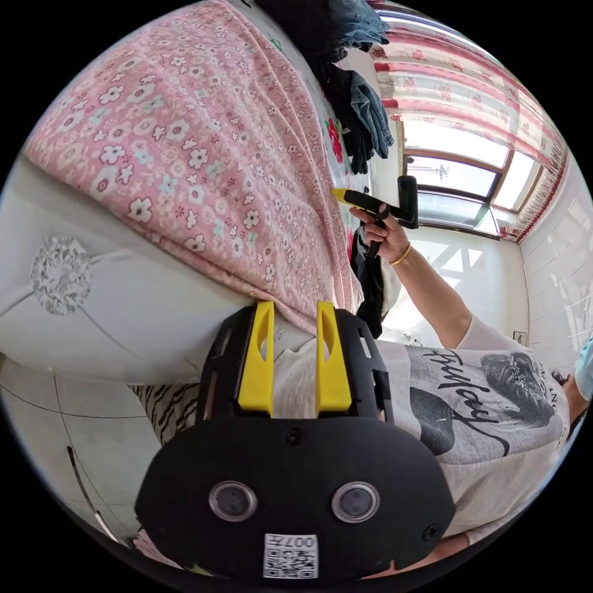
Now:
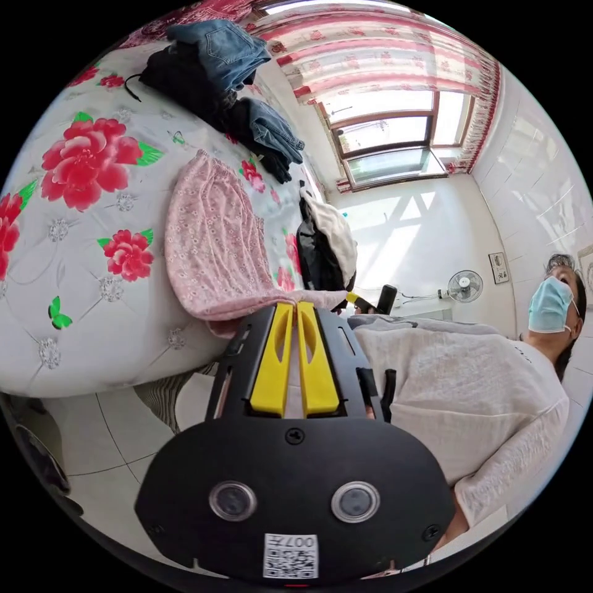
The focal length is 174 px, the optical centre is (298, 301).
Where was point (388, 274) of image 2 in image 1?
[413, 320]
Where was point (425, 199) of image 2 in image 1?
[471, 255]
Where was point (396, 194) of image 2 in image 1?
[445, 241]
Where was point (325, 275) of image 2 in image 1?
[366, 295]
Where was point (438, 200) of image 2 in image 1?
[482, 261]
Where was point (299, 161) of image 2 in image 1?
[384, 156]
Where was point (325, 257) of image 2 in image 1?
[372, 276]
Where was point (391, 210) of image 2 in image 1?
[436, 255]
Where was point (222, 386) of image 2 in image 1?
on the gripper
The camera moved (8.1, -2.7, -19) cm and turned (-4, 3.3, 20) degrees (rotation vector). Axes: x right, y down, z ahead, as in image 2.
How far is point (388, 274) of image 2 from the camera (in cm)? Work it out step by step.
Same point in image 1: (413, 320)
Lens distortion: too large to triangulate
Estimated depth ≈ 221.7 cm
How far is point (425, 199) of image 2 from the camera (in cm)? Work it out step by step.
Same point in image 1: (471, 255)
Lens distortion: too large to triangulate
Estimated depth ≈ 191.0 cm
